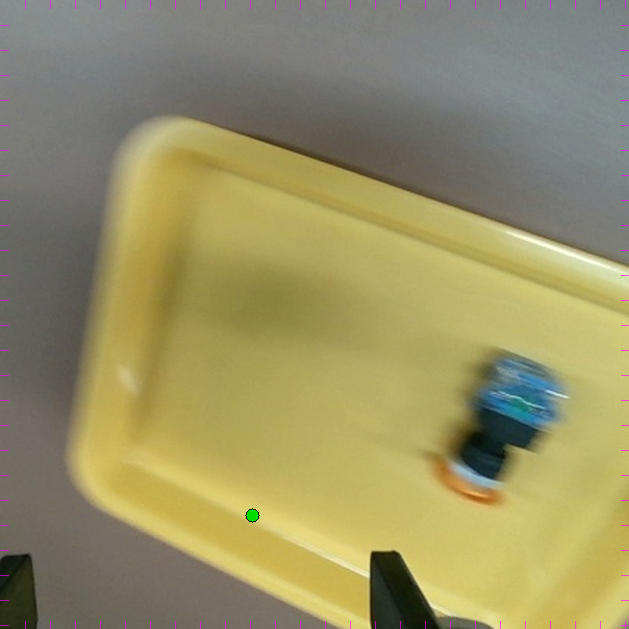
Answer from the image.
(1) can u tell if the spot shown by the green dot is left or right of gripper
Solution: right
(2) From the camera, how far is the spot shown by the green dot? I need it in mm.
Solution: 392
